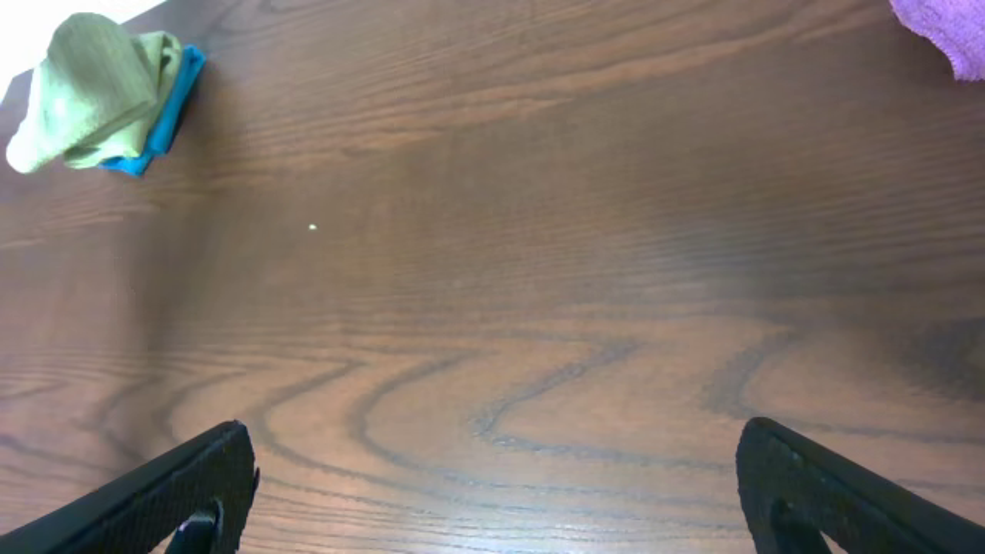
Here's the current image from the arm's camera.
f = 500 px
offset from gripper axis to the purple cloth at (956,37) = Right: 239 millimeters; up: 76 millimeters.
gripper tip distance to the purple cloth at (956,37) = 329 millimeters.
